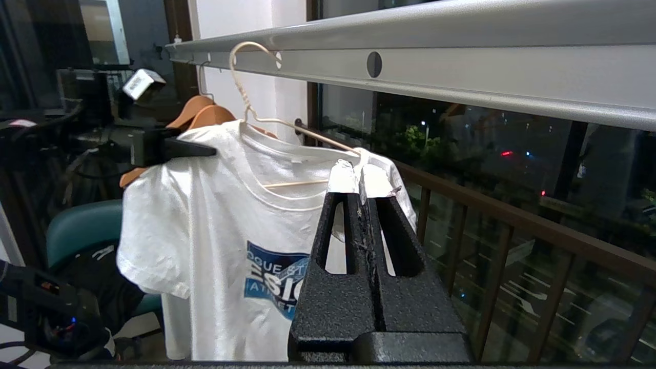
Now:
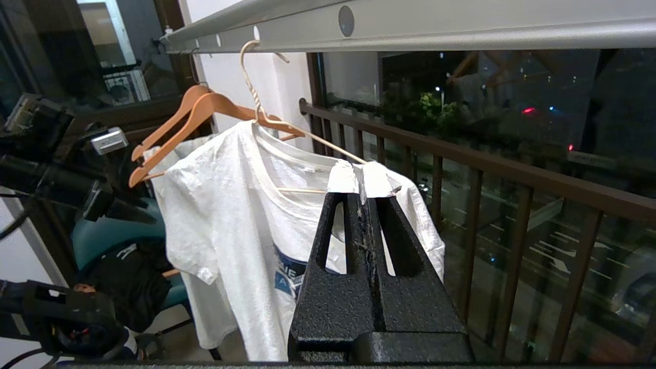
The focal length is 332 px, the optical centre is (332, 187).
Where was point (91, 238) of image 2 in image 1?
[66, 235]
